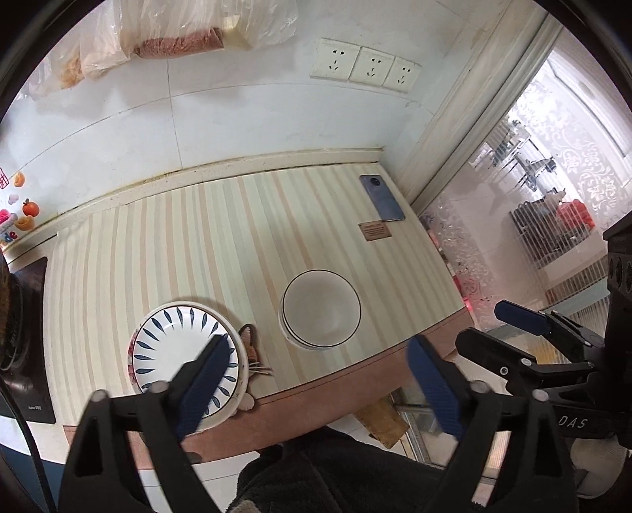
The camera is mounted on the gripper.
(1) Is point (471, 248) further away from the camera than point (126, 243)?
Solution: Yes.
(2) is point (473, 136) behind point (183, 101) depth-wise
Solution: Yes.
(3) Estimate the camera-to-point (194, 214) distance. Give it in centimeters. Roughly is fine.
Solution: Looks like 47 cm.
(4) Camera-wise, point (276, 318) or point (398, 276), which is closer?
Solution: Closer: point (276, 318)
